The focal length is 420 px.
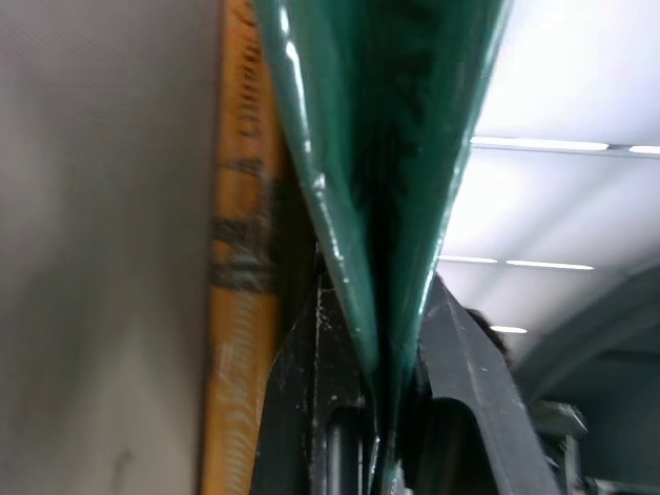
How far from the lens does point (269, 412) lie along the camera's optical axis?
61mm

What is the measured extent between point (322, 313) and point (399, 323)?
0.58 inches

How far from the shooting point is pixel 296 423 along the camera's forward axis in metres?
0.060

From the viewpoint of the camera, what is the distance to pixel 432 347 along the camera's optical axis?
0.215ft

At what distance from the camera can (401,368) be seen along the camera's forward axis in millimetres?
64

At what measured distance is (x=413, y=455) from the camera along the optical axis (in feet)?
0.208

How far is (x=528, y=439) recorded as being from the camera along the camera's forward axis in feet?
0.192

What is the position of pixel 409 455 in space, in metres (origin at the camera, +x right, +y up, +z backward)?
(0.012, -0.032, -0.064)

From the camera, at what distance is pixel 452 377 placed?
2.47 inches

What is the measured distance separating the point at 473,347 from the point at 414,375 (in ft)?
0.038

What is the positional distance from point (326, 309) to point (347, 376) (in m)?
0.013

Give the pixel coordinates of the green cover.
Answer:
(382, 152)

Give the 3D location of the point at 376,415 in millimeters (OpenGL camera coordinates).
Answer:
(7, -26, -64)

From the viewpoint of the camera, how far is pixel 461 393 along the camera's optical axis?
6.1 cm
